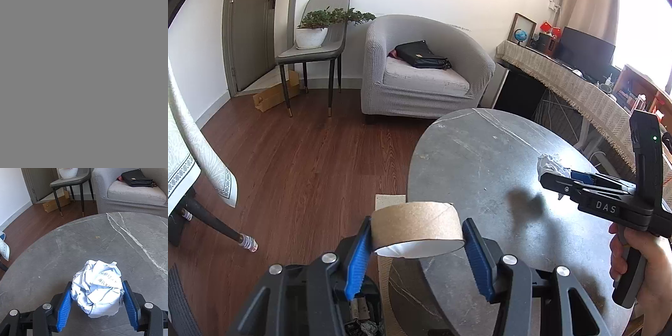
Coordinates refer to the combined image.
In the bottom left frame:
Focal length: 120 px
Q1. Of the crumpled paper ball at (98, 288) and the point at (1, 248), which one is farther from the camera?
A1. the point at (1, 248)

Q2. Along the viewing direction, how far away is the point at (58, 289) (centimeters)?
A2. 15.4cm

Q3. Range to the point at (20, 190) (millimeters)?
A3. 1703mm

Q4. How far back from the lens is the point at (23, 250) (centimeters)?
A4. 110.2cm

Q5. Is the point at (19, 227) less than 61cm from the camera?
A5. no

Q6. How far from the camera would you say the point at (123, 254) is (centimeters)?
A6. 17.4cm

